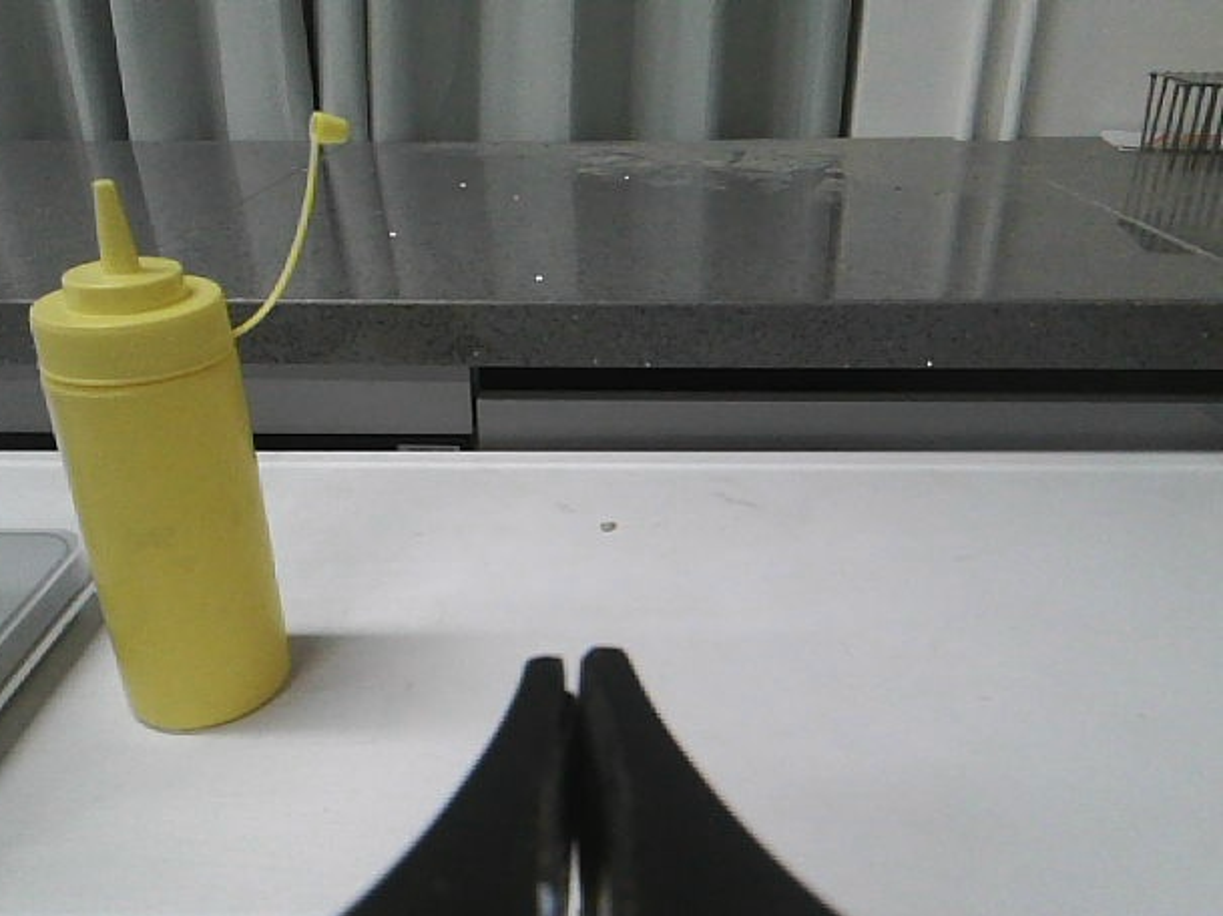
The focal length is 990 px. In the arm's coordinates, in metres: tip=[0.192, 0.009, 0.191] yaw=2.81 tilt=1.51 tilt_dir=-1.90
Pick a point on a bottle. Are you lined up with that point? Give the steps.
Bottle: pixel (165, 513)
Spot straight below the gripper: below the picture
Offset right in the picture ≈ -0.146 m
Offset up in the picture ≈ 0.205 m
Picture right, in the arm's axes = (cos(yaw), sin(yaw)) = (cos(2.81), sin(2.81)) = (-0.946, 0.326)
Picture up, in the arm's axes = (-sin(yaw), cos(yaw)) = (-0.326, -0.946)
Move = offset right × picture right + offset up × picture up = -0.146 × (-0.946, 0.326) + 0.205 × (-0.326, -0.946) = (0.071, -0.242) m
Target = tip + move = (0.192, 0.009) + (0.071, -0.242) = (0.263, -0.233) m
Distance to move = √(0.071² + (-0.242)²) = 0.252 m
Lined up (within 0.02 m)? 0.252 ≥ 0.02, so no
